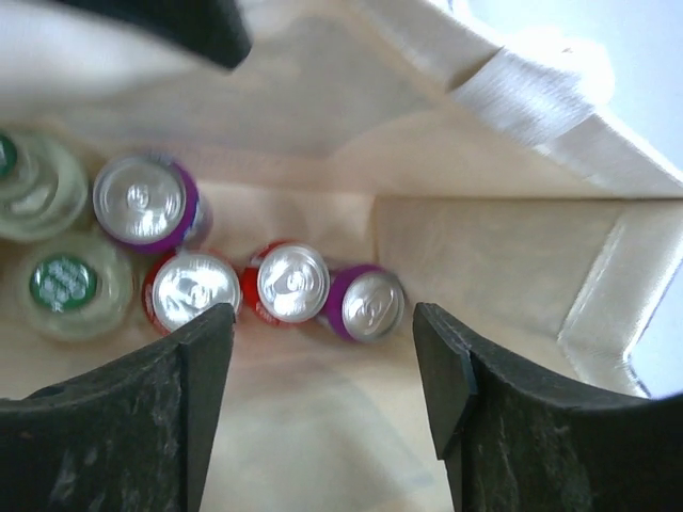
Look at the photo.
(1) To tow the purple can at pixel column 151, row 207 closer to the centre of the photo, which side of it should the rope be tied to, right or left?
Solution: right
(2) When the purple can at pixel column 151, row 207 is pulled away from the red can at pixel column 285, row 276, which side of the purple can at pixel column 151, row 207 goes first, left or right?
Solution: left
